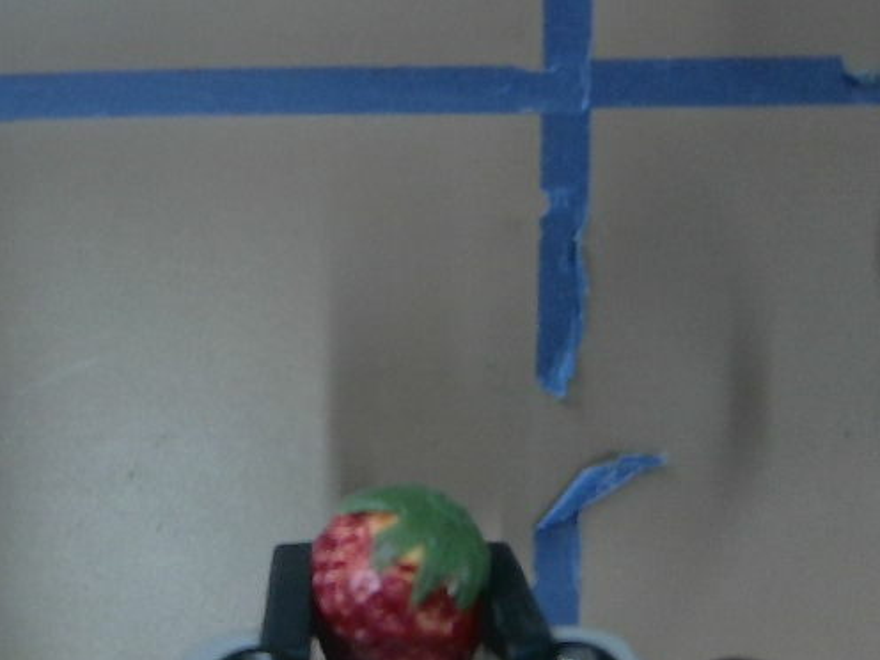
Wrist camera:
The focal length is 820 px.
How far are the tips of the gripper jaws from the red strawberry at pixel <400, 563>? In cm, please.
3.1 cm.
